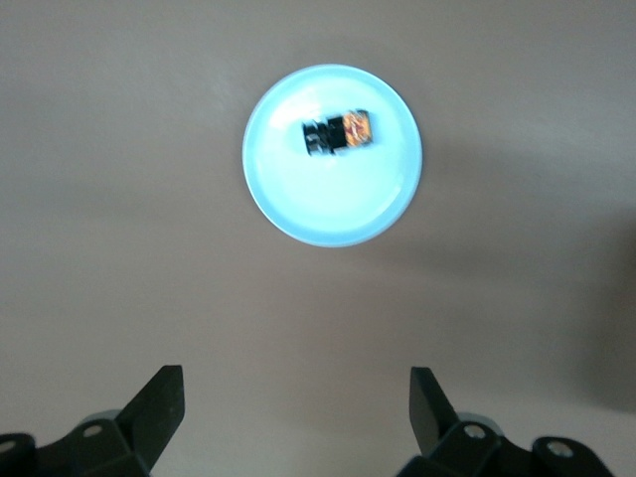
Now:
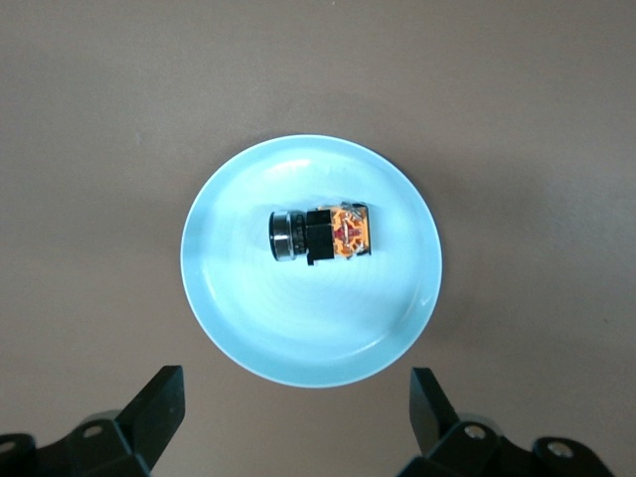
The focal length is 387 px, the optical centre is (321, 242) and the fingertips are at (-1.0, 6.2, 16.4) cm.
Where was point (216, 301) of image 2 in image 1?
[267, 188]
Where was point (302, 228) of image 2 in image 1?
[325, 129]
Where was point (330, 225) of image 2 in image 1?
[343, 125]
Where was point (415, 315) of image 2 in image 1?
[405, 186]
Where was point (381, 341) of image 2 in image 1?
[382, 208]
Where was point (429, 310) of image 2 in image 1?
[415, 182]
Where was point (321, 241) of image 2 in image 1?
[338, 137]
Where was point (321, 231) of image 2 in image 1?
[338, 130]
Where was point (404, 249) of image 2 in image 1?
[394, 140]
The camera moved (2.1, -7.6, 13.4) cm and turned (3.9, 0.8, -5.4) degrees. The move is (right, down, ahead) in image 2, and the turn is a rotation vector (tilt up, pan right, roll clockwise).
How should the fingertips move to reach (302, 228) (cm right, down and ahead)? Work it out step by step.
Same point in image 1: (325, 129)
Lens distortion: small
Corrected for the turn = (325, 129) rotated by (-3.9, -0.8, 5.4) degrees = (329, 158)
Parallax in y = 158 - 228 = -70 px
Pixels from centre = 158 - 242 = -84 px
Depth = (focal length * move down - pixels from centre * move ahead) / parallax = (387 * (-7.6) - (-84) * 13.4) / (-70) = (-2941.2 - (-1125.6)) / (-70) = -1815.6 / (-70) = 25.9 cm
Right of the camera = (x - centre x) * depth / focal length = (302 - 321) * 25.9 / 387 = -1.3 cm
Down from the camera = (y - centre y) * depth / focal length = (228 - 242) * 25.9 / 387 = -0.9 cm
Offset = (right, down, depth) - fingertips = (-1.3, -0.9, 25.9) - (-1.0, 6.2, 16.4) = (-0.3, -7.1, 9.5) cm
Is that point where the fingertips would close? no
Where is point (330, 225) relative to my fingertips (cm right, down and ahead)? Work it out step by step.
Same point in image 1: (343, 125)
Lens distortion: small
Corrected for the turn = (343, 125) rotated by (-3.9, -0.8, 5.4) degrees = (347, 156)
Parallax in y = 156 - 225 = -69 px
Pixels from centre = 156 - 242 = -86 px
Depth = (focal length * move down - pixels from centre * move ahead) / parallax = (387 * (-7.6) - (-86) * 13.4) / (-69) = (-2941.2 - (-1152.4)) / (-69) = -1788.8 / (-69) = 25.9 cm
Right of the camera = (x - centre x) * depth / focal length = (330 - 321) * 25.9 / 387 = 0.6 cm
Down from the camera = (y - centre y) * depth / focal length = (225 - 242) * 25.9 / 387 = -1.1 cm
Offset = (right, down, depth) - fingertips = (0.6, -1.1, 25.9) - (-1.0, 6.2, 16.4) = (1.6, -7.3, 9.5) cm
Is that point where the fingertips would close? no
